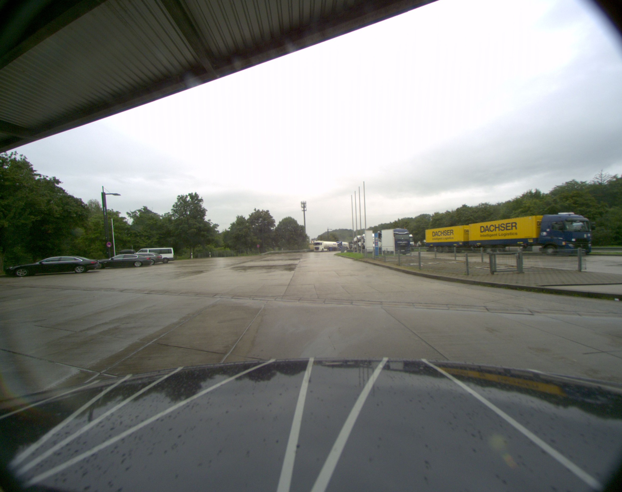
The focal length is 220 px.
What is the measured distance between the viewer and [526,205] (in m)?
37.5

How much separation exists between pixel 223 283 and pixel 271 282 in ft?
7.53

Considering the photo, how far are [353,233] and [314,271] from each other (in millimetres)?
23699

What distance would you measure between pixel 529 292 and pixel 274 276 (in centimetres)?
1055

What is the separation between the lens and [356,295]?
287 inches

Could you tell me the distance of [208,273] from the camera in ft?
49.0

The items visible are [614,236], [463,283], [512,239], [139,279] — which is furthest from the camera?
[614,236]

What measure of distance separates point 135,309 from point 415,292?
8784 millimetres

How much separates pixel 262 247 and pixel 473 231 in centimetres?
4672

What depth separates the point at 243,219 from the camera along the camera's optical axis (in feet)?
185

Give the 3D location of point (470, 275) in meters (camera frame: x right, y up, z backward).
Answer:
(6.78, -1.16, -9.37)

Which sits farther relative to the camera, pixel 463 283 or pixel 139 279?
pixel 139 279

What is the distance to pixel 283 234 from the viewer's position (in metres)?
64.0

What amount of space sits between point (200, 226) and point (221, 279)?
34176mm

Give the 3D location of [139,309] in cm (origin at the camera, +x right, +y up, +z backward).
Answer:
(-512, -179, -648)

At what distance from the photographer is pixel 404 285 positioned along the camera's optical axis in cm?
879

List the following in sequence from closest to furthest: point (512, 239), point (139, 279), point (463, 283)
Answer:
point (463, 283), point (139, 279), point (512, 239)

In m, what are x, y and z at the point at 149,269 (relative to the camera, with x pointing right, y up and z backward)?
(-14.57, -1.91, -19.49)

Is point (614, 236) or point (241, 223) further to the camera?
point (241, 223)

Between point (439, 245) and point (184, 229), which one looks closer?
point (439, 245)

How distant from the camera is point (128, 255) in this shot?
22.3 m

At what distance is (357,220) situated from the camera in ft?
112

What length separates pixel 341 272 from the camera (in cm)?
1355
